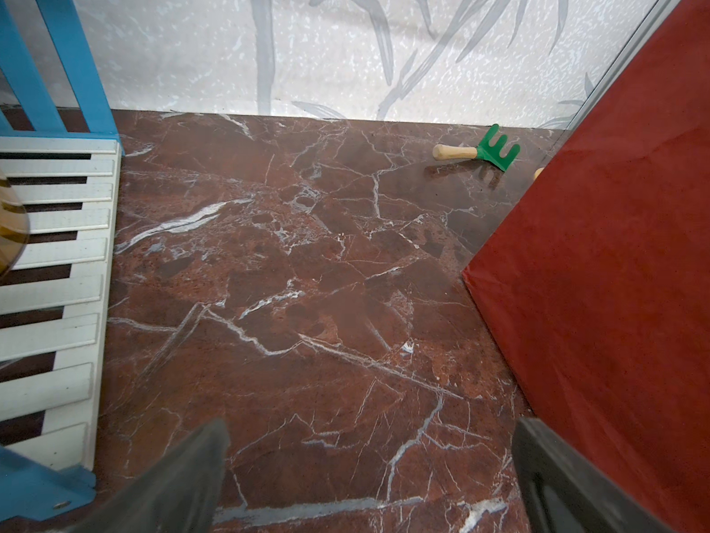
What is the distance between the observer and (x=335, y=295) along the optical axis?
272 mm

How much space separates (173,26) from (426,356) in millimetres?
437

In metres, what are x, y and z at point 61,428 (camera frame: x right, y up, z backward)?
(-0.150, -0.078, -0.162)

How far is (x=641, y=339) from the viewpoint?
17.7 centimetres

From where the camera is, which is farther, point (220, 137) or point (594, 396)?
point (220, 137)

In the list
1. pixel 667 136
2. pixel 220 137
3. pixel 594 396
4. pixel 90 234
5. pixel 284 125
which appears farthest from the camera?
pixel 284 125

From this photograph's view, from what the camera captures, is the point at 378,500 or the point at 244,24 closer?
the point at 378,500

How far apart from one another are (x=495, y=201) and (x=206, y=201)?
0.38 m

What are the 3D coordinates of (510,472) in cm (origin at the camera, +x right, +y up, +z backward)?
(11.3, -13.9, -21.3)

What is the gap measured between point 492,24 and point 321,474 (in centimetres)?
65.8

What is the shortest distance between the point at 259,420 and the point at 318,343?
64 millimetres

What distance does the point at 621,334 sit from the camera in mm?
187

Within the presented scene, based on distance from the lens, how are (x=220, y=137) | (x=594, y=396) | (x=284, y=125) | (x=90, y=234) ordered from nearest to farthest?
1. (x=594, y=396)
2. (x=90, y=234)
3. (x=220, y=137)
4. (x=284, y=125)

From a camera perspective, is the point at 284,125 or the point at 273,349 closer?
the point at 273,349

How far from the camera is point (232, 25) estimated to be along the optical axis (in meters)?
0.38

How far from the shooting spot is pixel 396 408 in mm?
223

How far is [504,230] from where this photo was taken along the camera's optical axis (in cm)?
26.7

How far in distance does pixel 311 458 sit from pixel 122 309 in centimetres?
16.5

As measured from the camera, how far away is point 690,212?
152 millimetres

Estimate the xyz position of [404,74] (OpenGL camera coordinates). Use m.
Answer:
(0.085, 0.306, -0.508)

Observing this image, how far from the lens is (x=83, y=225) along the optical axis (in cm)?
23.5

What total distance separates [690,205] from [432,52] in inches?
18.41

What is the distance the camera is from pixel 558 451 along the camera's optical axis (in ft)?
0.24
